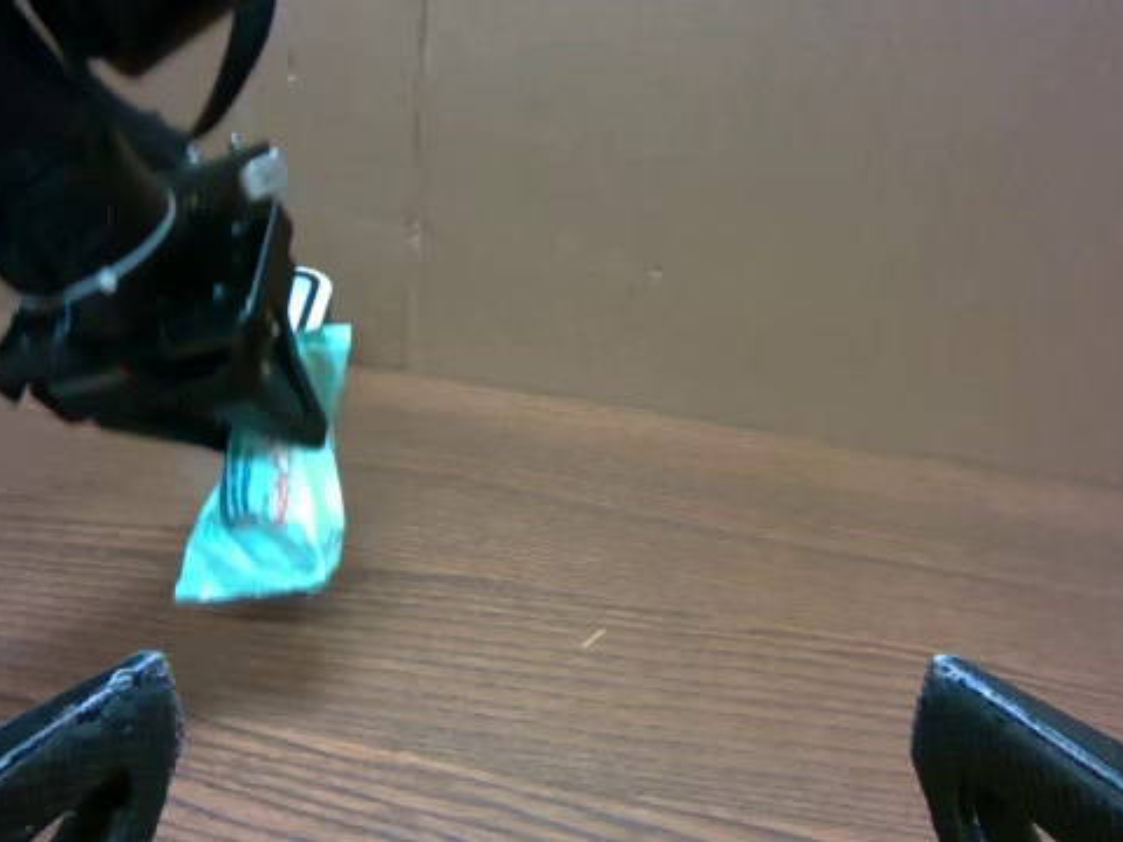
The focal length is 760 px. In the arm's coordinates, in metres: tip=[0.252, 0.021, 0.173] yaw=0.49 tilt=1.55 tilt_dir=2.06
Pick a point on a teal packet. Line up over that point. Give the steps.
Teal packet: pixel (272, 522)
Going straight down, the gripper lands: below the picture
Error right in the picture: about -0.098 m
Error up in the picture: about 0.192 m
Picture right, in the arm's axes = (cos(yaw), sin(yaw)) = (cos(0.49), sin(0.49)) = (0.882, 0.471)
Picture up, in the arm's axes = (-sin(yaw), cos(yaw)) = (-0.471, 0.882)
Move = error right * picture right + error up * picture up = -0.098 * (0.882, 0.471) + 0.192 * (-0.471, 0.882) = (-0.177, 0.123) m
Target = tip + move = (0.252, 0.021) + (-0.177, 0.123) = (0.075, 0.144) m
Length of the move = sqrt((-0.177)^2 + 0.123^2) = 0.216 m
Lined up already (within 0.02 m)? 0.216 >= 0.02, so no
